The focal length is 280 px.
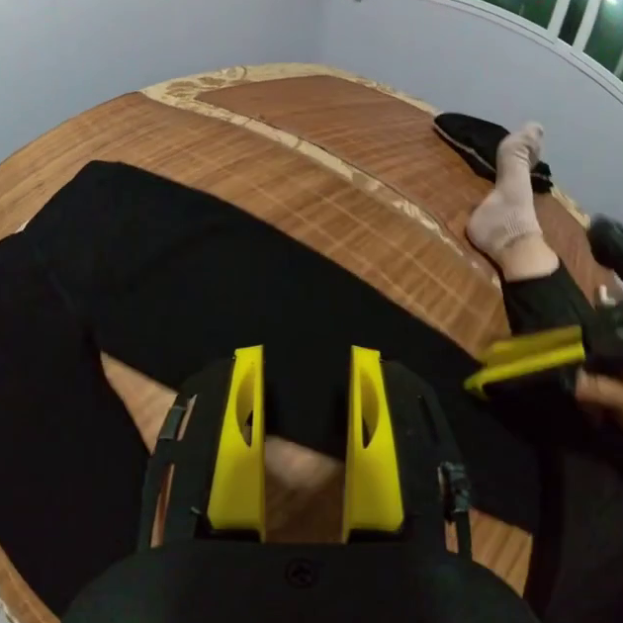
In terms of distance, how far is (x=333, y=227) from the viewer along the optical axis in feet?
1.35

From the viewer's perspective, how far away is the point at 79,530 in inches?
5.83

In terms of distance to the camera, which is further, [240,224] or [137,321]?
[240,224]

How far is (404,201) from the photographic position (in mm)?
484

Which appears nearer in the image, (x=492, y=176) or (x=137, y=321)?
(x=137, y=321)

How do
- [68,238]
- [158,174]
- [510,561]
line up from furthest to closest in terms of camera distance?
[158,174] > [68,238] > [510,561]

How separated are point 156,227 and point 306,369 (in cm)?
29.0

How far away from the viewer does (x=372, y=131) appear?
0.66 m

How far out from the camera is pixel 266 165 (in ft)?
1.58

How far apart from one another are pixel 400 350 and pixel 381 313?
52 millimetres

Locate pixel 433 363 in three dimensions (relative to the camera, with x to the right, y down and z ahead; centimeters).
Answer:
(14.5, 5.8, 30.8)

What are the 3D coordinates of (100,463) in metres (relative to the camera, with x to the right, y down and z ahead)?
(-0.202, 0.135, 0.190)

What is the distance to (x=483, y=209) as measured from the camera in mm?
446

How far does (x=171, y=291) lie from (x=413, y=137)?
756 millimetres

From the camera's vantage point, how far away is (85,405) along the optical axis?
216 millimetres

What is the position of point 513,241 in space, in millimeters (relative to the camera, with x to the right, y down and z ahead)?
(332, -127, 390)

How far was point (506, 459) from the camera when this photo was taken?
255 millimetres

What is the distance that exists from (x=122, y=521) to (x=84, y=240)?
1.244ft

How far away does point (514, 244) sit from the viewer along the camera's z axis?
1.271 feet

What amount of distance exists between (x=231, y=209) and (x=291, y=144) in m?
0.26

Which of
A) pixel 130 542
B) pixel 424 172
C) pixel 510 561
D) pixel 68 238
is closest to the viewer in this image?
pixel 130 542

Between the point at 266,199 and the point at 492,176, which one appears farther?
the point at 492,176

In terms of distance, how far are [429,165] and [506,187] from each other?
9.53 inches
